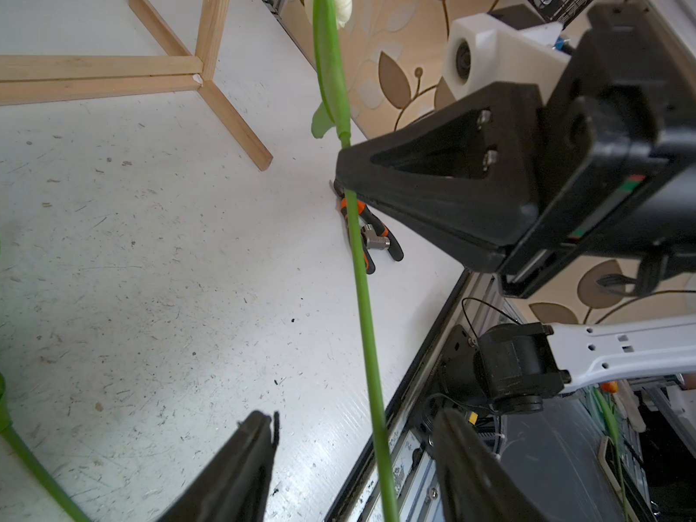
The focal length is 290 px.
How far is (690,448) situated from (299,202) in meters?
1.35

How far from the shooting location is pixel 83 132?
11.64 inches

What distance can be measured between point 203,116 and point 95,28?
0.471ft

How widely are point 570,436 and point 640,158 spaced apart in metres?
0.65

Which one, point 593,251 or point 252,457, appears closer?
point 252,457

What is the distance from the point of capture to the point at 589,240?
10.5cm

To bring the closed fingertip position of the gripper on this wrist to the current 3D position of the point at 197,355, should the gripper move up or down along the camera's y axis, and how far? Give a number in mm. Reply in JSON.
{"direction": "down", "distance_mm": 30}

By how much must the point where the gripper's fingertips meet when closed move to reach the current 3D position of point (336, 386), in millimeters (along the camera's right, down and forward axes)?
(-16, 81, 231)

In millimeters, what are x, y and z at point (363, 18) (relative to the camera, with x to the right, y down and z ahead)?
(33, -463, 592)

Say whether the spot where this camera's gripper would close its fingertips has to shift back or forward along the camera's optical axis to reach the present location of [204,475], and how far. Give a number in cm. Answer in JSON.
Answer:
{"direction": "back", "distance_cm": 2.7}

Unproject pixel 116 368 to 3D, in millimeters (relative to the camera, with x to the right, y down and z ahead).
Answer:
(-181, 79, 233)

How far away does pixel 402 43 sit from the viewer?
572 millimetres

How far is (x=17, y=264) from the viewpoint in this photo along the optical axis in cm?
22.7

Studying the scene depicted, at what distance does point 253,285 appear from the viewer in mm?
324

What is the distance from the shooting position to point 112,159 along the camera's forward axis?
0.30 metres

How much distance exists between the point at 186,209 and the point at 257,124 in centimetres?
18.4

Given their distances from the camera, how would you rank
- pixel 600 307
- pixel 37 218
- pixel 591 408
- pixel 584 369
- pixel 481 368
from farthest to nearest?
pixel 591 408, pixel 600 307, pixel 481 368, pixel 584 369, pixel 37 218

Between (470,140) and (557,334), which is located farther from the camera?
(557,334)

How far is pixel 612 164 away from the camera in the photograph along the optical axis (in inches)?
3.19

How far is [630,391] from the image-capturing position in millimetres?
729

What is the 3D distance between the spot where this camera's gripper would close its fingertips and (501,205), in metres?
0.09

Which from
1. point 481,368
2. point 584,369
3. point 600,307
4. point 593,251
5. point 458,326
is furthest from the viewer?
point 600,307

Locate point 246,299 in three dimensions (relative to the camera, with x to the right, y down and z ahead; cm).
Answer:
(-10.7, 3.9, 31.3)

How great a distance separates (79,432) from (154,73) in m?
0.34

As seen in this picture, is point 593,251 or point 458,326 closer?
point 593,251

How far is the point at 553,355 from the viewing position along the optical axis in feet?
1.00

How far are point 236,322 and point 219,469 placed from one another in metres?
0.24
